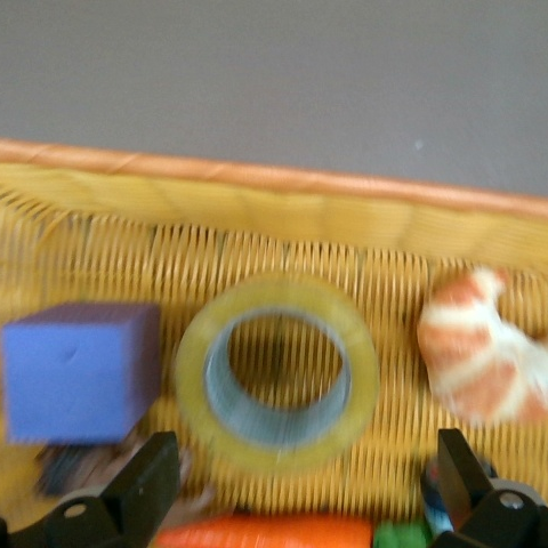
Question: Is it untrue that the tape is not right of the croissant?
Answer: no

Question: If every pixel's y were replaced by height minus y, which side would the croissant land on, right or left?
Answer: right

